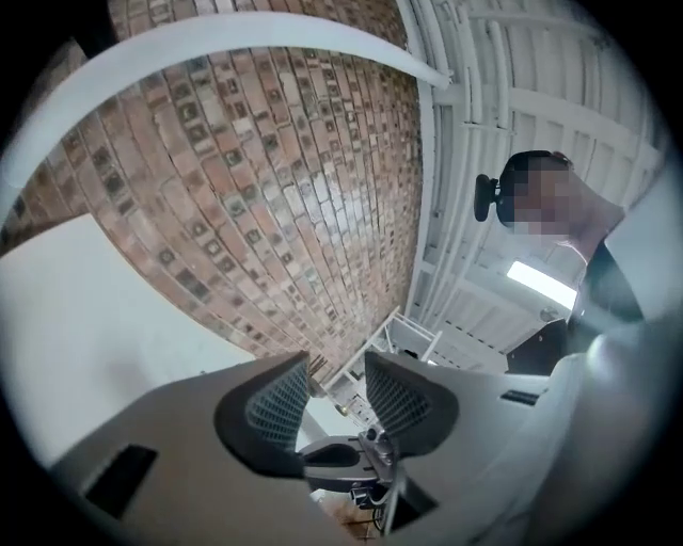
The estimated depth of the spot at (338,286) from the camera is 1.000 meters.
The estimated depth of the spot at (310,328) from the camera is 0.977 meters.
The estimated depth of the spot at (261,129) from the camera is 0.374 meters.
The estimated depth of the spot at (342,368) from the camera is 1.656 meters.
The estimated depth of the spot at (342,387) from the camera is 2.306 meters.
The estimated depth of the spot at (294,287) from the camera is 0.745 meters.
